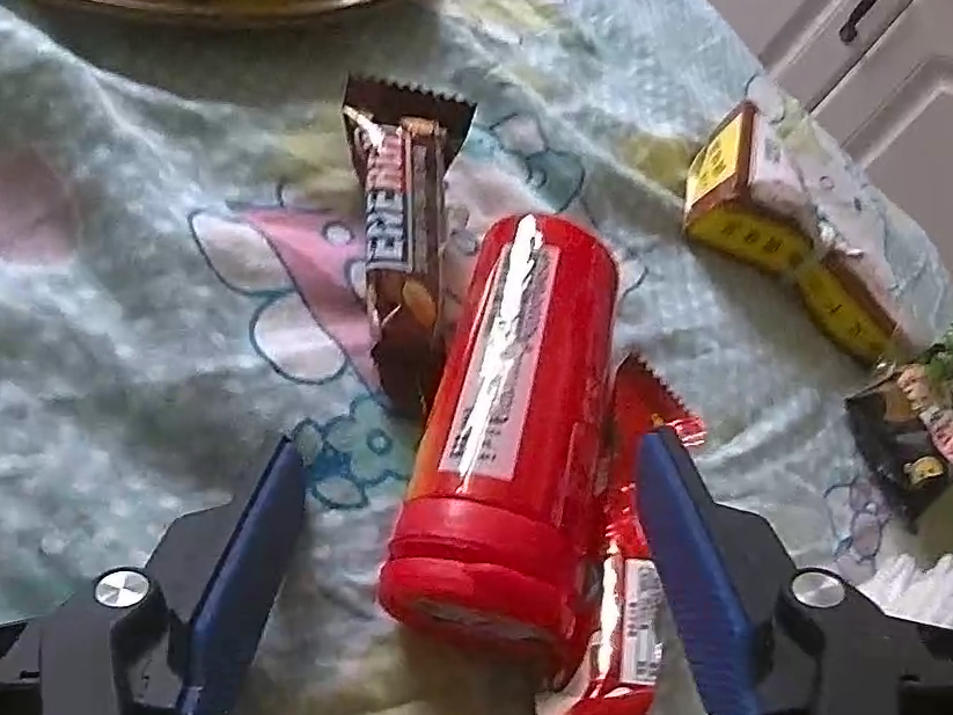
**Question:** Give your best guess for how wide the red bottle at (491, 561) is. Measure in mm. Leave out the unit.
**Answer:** 32

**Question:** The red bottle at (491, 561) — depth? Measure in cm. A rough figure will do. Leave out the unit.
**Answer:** 10

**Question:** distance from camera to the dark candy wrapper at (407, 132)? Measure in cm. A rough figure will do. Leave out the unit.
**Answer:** 17

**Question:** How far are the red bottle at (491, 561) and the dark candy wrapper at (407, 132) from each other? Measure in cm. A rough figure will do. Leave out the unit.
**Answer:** 10

